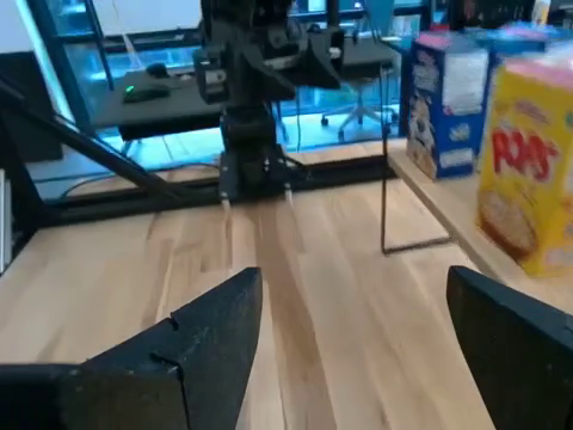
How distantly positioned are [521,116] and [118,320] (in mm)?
454

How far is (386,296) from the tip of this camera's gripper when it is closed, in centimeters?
36.2

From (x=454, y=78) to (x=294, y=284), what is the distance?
0.296m

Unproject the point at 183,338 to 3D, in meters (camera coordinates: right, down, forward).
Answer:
(-0.017, 0.021, 0.068)

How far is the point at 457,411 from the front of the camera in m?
0.320

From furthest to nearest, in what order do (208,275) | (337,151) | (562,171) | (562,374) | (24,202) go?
(337,151) > (24,202) > (208,275) > (562,171) > (562,374)

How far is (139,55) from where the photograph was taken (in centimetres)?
318.6

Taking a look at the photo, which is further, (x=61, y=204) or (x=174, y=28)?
(x=174, y=28)

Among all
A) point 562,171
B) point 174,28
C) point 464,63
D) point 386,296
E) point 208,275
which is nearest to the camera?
point 562,171

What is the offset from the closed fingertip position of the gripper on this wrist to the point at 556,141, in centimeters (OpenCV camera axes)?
(13.1, -6.0, 9.5)

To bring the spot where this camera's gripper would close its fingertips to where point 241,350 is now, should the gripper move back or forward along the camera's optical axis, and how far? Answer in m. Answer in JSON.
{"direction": "back", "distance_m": 0.019}

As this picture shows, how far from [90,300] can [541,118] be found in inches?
20.26

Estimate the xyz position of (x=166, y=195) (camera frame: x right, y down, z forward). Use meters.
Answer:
(-0.200, -0.033, 0.671)

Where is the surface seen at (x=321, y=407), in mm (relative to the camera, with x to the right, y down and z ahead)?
(32, 172, 341)

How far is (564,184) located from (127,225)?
0.612m

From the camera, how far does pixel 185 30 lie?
312.3cm

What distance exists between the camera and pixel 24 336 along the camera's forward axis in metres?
0.463

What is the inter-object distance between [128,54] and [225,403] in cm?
357.6

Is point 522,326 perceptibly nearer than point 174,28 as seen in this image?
Yes

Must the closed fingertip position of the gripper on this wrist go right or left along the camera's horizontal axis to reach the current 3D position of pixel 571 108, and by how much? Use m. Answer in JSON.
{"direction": "right", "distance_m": 0.130}

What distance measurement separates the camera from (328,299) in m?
0.457

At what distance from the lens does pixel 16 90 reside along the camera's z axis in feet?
1.930

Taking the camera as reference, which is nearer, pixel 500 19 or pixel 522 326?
pixel 522 326

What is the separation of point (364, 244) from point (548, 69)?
0.357m

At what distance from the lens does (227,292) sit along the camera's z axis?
90 millimetres

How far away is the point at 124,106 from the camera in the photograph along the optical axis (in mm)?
1055

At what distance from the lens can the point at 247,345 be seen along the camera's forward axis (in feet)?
0.305
